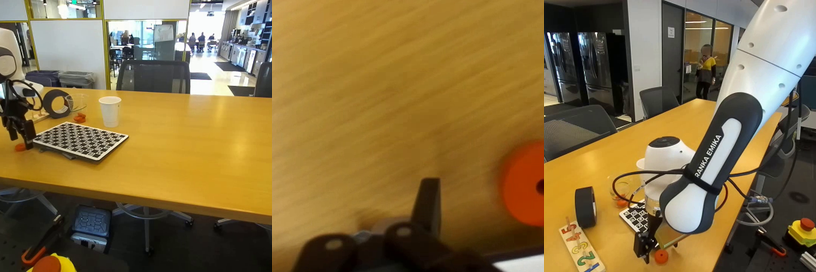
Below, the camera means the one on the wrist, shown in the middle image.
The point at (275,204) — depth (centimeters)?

roughly 18.0 centimeters

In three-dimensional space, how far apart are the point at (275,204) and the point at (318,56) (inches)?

roughly 2.7 inches

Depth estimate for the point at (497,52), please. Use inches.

roughly 6.0 inches

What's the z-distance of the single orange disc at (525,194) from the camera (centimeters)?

roughly 15.9 centimeters

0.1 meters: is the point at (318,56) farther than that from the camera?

yes

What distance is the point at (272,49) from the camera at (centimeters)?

roughly 16.1 centimeters

